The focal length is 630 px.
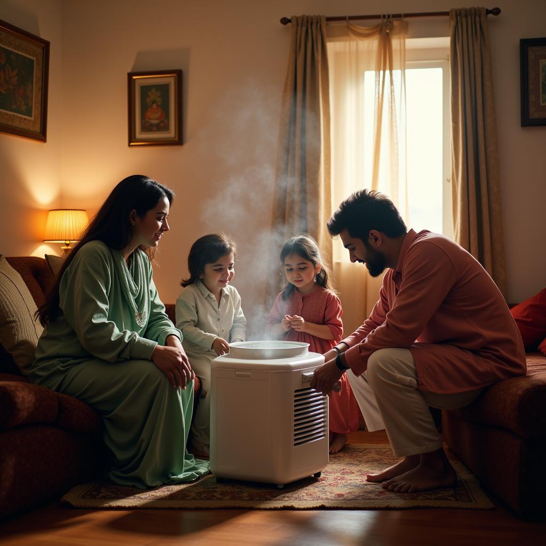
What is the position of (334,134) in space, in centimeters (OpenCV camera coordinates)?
(35, -79, 362)

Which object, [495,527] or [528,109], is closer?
[495,527]

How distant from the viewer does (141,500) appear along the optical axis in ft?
6.41

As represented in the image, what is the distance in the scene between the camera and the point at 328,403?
7.85 feet

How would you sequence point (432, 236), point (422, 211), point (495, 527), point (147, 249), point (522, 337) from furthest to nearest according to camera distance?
point (422, 211) > point (522, 337) > point (147, 249) > point (432, 236) > point (495, 527)

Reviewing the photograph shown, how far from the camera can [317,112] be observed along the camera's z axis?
3.55 metres

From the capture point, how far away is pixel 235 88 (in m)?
3.71

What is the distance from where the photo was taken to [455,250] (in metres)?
2.07

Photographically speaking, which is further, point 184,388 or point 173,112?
point 173,112

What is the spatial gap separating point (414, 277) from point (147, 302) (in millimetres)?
1023

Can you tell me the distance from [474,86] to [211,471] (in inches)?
97.5

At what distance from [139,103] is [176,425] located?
231 centimetres

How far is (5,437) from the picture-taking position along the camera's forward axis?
1.77 meters

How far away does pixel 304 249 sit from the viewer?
283cm

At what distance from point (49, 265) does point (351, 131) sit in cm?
180

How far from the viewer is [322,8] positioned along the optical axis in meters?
3.59

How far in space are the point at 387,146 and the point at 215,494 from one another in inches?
87.9

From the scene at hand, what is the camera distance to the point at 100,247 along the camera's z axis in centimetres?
221

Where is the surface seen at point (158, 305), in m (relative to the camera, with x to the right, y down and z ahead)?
(-0.46, 0.13, 2.54)

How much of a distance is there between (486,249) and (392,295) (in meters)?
1.25

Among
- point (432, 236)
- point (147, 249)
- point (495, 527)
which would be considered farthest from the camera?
point (147, 249)

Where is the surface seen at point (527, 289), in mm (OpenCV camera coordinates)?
(1383, 88, 3439)

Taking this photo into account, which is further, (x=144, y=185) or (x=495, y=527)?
(x=144, y=185)
